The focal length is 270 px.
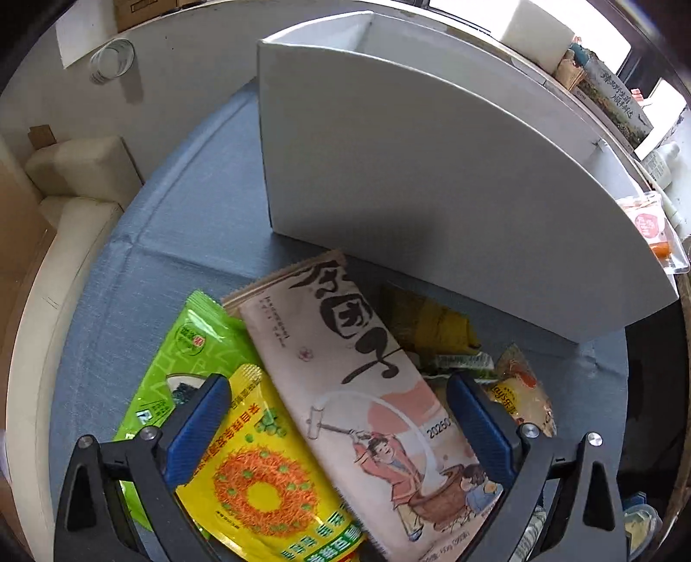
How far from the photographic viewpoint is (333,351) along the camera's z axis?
0.372 ft

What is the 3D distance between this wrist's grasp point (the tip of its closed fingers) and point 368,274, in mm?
62

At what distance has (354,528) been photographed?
84mm

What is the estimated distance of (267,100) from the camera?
0.077 metres

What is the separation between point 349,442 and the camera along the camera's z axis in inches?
3.75

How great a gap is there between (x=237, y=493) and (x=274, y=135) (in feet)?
0.509

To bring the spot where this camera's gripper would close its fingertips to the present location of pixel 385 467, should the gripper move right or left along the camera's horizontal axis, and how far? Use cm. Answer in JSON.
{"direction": "right", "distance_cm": 1.8}

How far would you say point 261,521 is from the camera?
3.33 inches

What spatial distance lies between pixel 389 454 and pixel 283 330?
0.232 ft

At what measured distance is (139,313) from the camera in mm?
133

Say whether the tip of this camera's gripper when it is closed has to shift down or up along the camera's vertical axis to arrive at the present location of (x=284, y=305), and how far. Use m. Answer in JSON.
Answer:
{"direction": "up", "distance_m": 0.032}

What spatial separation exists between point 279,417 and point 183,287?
99 mm

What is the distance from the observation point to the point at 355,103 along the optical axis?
0.236 feet

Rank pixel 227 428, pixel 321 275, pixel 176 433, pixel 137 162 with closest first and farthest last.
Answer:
pixel 176 433
pixel 227 428
pixel 321 275
pixel 137 162

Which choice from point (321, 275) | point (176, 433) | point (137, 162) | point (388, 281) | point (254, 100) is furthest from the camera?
point (137, 162)

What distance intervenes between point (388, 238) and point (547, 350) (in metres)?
0.162

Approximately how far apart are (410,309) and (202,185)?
176mm

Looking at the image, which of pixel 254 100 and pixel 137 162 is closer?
pixel 254 100

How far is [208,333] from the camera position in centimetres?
12.3

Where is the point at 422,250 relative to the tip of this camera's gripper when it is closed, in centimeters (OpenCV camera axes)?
(4.5, -6.1, 0.8)

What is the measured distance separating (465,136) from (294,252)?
0.391 feet

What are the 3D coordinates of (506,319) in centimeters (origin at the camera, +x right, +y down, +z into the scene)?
(12.2, 1.5, 16.8)

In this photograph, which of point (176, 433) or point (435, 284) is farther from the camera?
point (435, 284)

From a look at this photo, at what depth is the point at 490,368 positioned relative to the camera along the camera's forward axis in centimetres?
11.7

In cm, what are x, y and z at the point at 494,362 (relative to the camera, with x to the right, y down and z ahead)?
(10.4, 4.3, 15.4)

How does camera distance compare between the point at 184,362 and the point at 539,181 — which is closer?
the point at 539,181

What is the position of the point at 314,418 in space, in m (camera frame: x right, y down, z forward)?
(-0.011, 0.048, 0.100)
